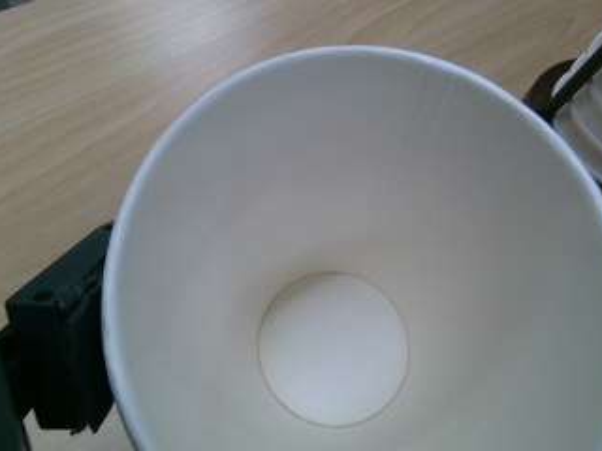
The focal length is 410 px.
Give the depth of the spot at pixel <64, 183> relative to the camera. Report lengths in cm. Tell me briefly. Estimated at 19.2 centimetres.
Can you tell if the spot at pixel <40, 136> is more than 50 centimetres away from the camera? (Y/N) N
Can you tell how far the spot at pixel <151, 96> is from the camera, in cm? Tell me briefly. 21.9 centimetres.
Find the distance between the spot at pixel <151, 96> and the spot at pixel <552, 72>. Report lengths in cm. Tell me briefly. It's about 22.7 centimetres.
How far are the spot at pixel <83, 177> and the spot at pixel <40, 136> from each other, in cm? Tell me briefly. Around 3.6 centimetres, point to point.
